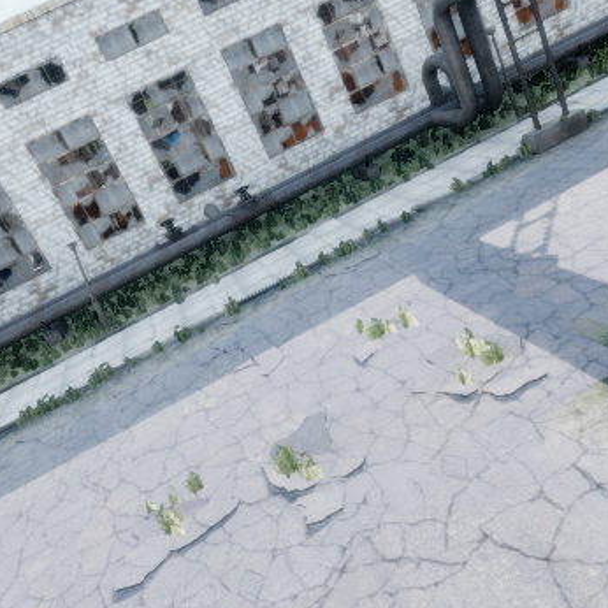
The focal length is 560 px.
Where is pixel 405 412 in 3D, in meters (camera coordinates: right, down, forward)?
(1.56, 1.65, 9.45)

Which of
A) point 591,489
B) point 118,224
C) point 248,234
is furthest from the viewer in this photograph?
point 118,224

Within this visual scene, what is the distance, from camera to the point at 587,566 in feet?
20.9

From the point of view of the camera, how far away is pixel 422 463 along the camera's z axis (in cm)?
839

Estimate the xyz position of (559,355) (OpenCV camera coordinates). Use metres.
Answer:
(3.84, 0.71, 9.17)

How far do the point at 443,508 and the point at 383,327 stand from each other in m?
4.50

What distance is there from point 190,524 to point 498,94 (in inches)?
660

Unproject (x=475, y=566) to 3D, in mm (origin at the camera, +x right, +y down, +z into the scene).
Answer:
(1834, 2823, 6823)

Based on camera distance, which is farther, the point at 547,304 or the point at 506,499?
the point at 547,304

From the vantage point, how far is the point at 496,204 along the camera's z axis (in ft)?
49.0

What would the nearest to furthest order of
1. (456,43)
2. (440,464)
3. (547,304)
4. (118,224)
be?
(440,464)
(547,304)
(456,43)
(118,224)

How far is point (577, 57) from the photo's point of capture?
22.8 meters

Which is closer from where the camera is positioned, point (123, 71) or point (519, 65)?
point (519, 65)

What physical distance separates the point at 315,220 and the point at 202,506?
12.4 m

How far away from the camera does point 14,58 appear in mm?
20270

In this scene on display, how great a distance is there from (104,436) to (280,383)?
432cm

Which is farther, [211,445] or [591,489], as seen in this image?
[211,445]

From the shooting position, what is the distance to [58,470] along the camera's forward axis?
40.0 feet

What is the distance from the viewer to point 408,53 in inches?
984

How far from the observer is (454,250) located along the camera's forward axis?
13.7 meters

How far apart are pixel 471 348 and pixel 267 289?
290 inches

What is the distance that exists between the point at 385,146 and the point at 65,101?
42.7 feet

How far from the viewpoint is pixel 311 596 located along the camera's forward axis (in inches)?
286
